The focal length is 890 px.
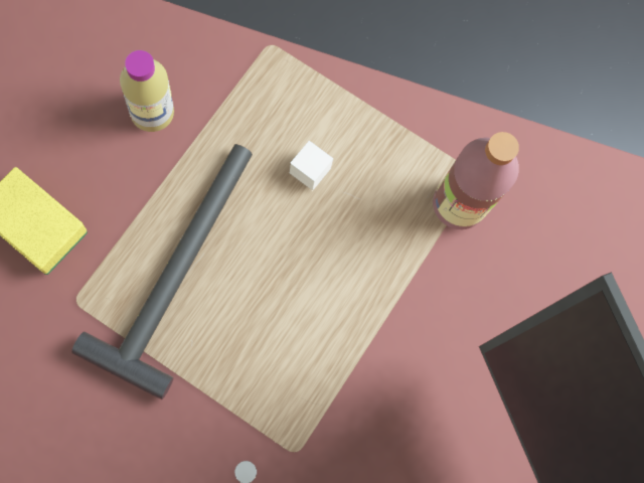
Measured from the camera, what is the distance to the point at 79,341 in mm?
942

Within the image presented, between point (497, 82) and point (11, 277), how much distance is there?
1.154 m

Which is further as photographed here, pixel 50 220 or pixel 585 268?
pixel 585 268

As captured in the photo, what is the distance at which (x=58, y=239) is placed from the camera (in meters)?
0.963

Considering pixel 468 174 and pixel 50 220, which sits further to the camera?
pixel 50 220

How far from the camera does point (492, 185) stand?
2.962 feet

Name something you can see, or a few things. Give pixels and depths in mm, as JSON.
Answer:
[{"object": "sponge", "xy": [30, 220], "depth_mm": 966}, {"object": "hammer", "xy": [164, 290], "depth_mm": 965}, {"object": "coin", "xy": [246, 472], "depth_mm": 947}, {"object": "bottle", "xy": [146, 92], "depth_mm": 948}]

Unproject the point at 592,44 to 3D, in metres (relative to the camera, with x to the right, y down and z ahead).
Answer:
(0.563, -0.410, 1.859)

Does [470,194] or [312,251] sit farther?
[312,251]

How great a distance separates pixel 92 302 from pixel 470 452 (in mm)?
449

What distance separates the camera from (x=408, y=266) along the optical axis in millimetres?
1021

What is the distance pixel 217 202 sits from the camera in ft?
3.273

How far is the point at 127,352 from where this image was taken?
944mm

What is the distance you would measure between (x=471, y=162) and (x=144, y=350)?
40.7cm

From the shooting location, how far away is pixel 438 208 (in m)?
1.024

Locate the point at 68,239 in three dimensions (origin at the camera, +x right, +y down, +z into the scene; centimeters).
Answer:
(-27.8, -0.2, 96.6)

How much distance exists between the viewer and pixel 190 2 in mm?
1810

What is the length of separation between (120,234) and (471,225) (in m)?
0.404
